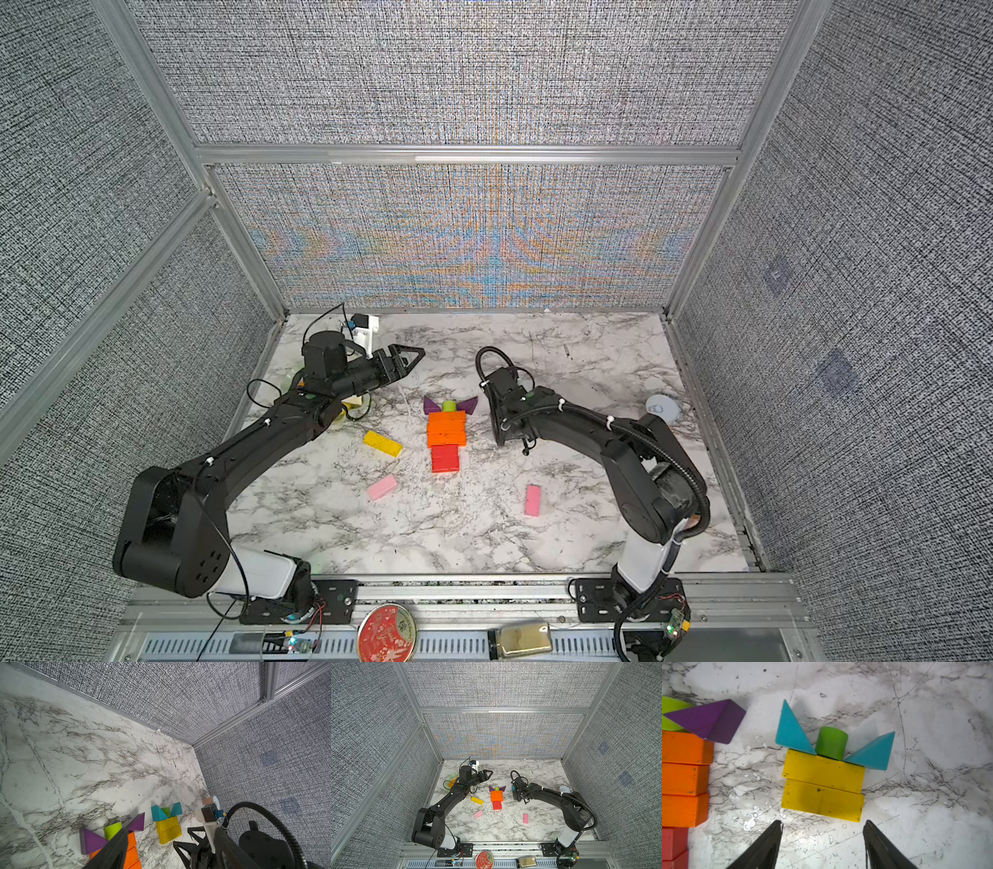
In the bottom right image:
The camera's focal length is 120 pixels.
jaw alignment to the green cylinder @ (x=832, y=743):
8 mm right, 49 mm up
fingertips to the green cylinder @ (x=832, y=743) along approach axis:
61 mm
